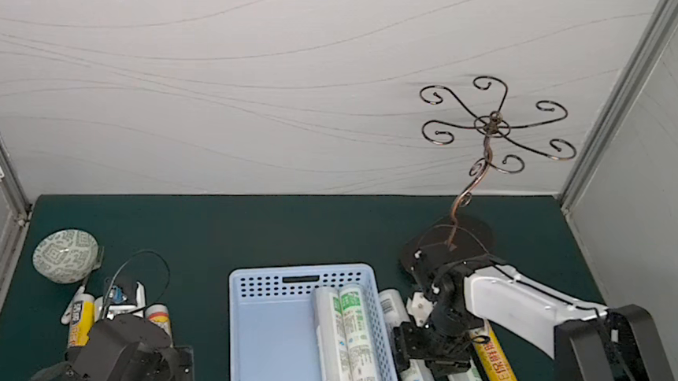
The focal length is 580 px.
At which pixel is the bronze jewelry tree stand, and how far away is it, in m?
(451, 244), 1.129 m
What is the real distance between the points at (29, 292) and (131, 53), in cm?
47.7
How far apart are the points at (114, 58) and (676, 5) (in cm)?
92.7
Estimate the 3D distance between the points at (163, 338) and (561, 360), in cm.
37.6
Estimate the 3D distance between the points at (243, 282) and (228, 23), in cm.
44.2
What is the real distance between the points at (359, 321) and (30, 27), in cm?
74.2
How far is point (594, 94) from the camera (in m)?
1.084
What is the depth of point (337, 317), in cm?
100.3
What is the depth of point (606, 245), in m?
1.165
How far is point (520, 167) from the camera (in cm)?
82.1
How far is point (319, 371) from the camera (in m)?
0.951
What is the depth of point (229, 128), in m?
1.133
